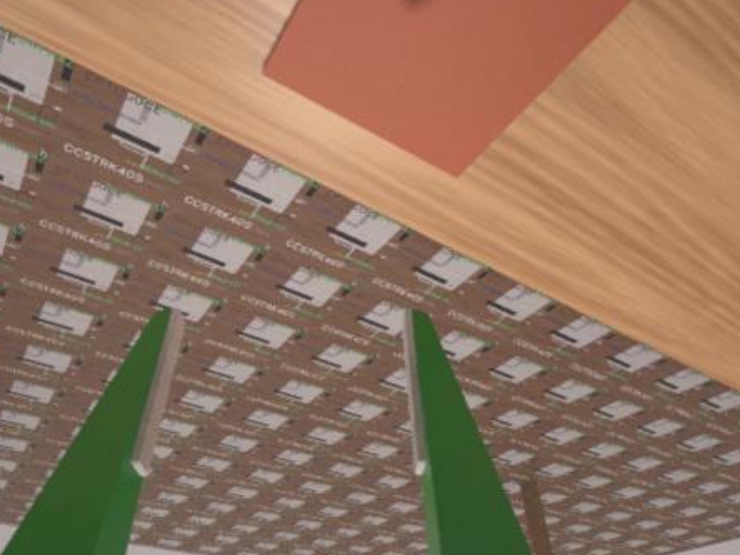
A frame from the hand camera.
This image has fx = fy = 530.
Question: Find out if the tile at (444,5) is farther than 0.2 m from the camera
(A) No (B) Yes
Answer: A

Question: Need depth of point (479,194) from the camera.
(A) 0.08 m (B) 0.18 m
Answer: B

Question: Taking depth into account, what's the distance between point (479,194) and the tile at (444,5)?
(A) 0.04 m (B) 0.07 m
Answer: B

